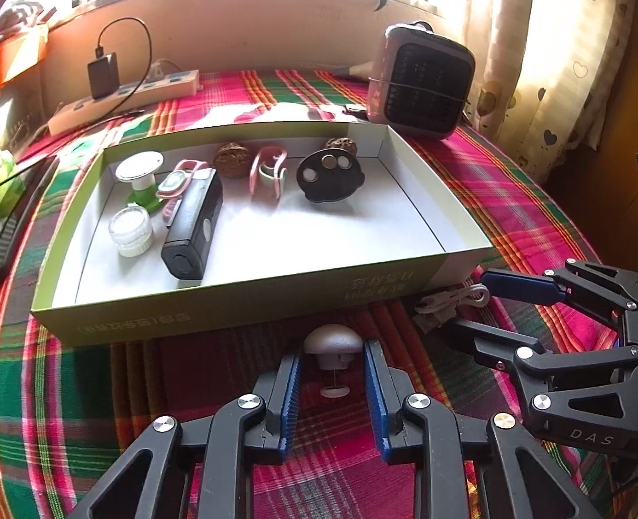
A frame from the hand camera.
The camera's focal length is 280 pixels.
How far into the scene is the spot at [313, 366], counting from the camera, in cm? Leave out the unit.
12.3
Quick one: depth of the spot at [339, 330], in cm? Leave out the unit.
11.3
What's the depth to the spot at [212, 330], in cm? Leave out the unit.
12.7
Estimate depth: the spot at [301, 397]. (in cm) Leave out the unit.
11.3
Which one is farther, camera-wise: the spot at [454, 124] or the spot at [130, 134]?
spot at [454, 124]
